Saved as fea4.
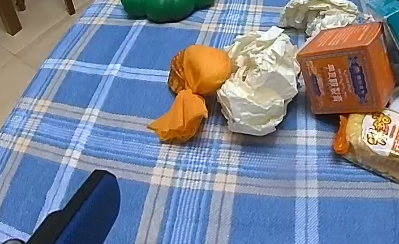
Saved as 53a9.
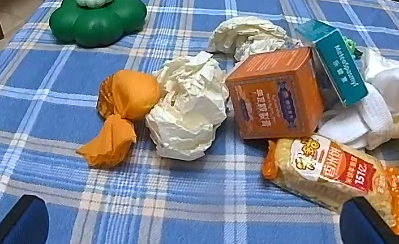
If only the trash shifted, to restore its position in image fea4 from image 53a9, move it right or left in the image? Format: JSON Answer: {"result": "right"}
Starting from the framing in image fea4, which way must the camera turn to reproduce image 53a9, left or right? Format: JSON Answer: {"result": "right"}
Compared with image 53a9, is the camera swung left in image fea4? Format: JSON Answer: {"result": "yes"}
